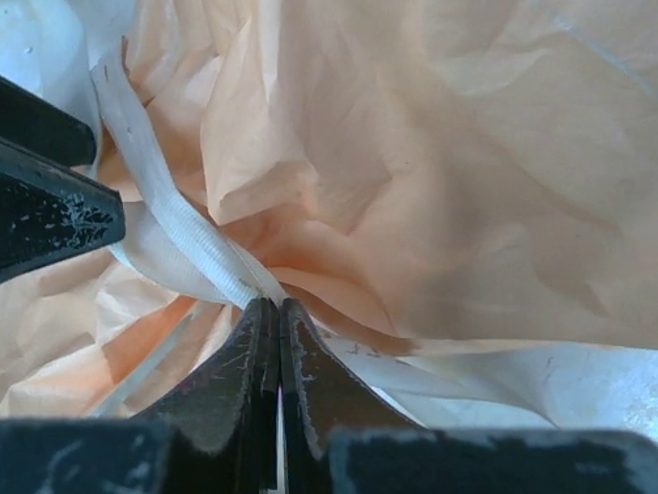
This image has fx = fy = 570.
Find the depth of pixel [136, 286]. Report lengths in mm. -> 159
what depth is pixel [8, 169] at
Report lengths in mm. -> 119
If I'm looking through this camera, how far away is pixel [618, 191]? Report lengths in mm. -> 159
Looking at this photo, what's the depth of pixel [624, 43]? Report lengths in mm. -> 156
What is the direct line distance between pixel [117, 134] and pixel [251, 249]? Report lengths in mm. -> 51
